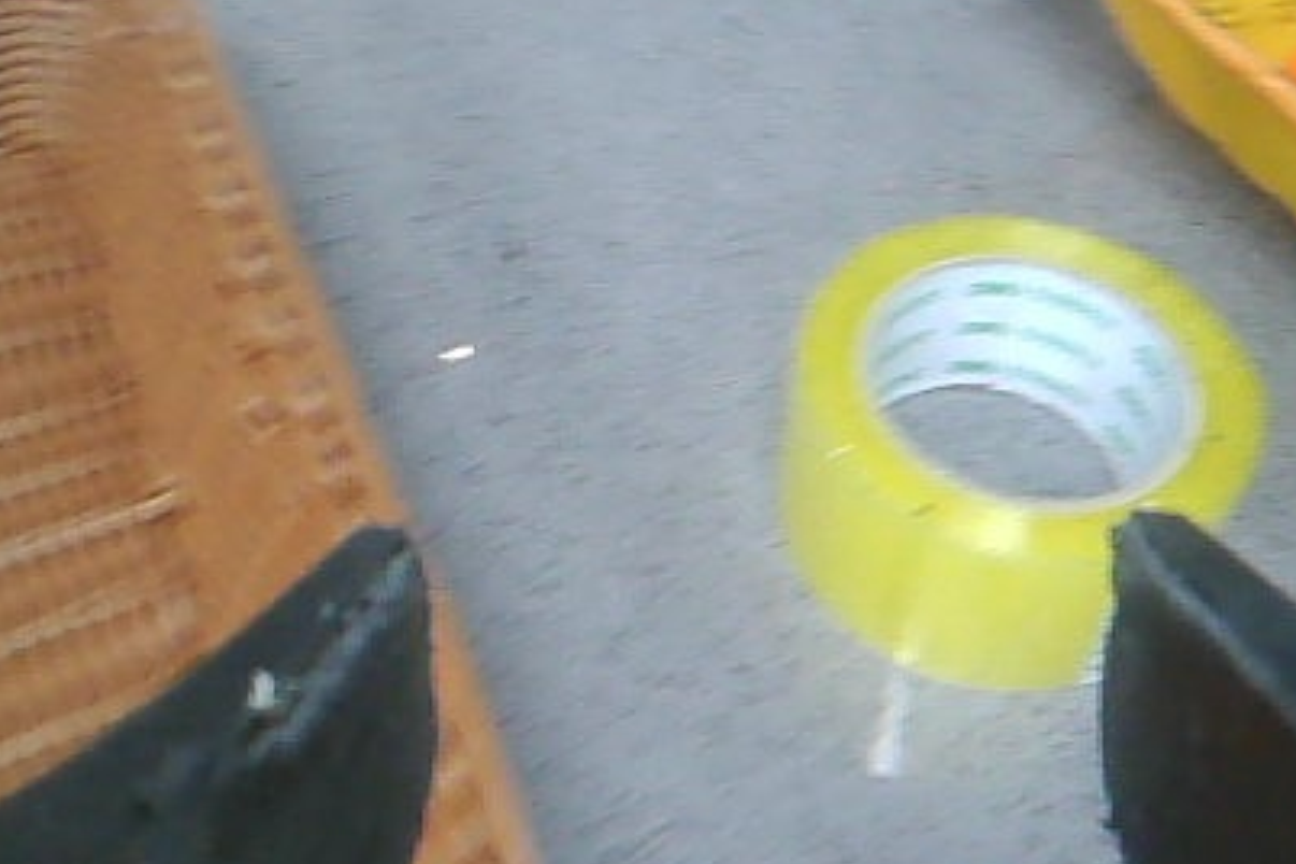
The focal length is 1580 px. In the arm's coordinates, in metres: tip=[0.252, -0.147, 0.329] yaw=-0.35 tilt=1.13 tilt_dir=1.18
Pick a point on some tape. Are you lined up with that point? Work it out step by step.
Tape: at (975, 585)
Going straight down, the gripper lands: below the image
Gap right in the image ≈ 0.069 m
Gap up in the image ≈ 0.132 m
Image right, in the arm's axes = (cos(yaw), sin(yaw)) = (cos(-0.35), sin(-0.35)) = (0.939, -0.343)
Image up, in the arm's axes = (-sin(yaw), cos(yaw)) = (0.343, 0.939)
Move = gap right × image right + gap up × image up = 0.069 × (0.939, -0.343) + 0.132 × (0.343, 0.939) = (0.110, 0.100) m
Target = tip + move = (0.252, -0.147) + (0.110, 0.100) = (0.362, -0.047) m
Length of the move = √(0.110² + 0.100²) = 0.149 m
Lined up (within 0.02 m)? 0.149 ≥ 0.02, so no
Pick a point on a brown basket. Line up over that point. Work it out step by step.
Brown basket: at (49, 433)
Going straight down, the gripper lands: below the image
Gap right in the image ≈ -0.143 m
Gap up in the image ≈ 0.173 m
Image right, in the arm's axes = (cos(yaw), sin(yaw)) = (cos(-0.35), sin(-0.35)) = (0.939, -0.343)
Image up, in the arm's axes = (-sin(yaw), cos(yaw)) = (0.343, 0.939)
Move = gap right × image right + gap up × image up = -0.143 × (0.939, -0.343) + 0.173 × (0.343, 0.939) = (-0.075, 0.211) m
Target = tip + move = (0.252, -0.147) + (-0.075, 0.211) = (0.177, 0.064) m
Length of the move = √((-0.075)² + 0.211²) = 0.224 m
Lined up before the move (within 0.02 m)? 0.224 ≥ 0.02, so no
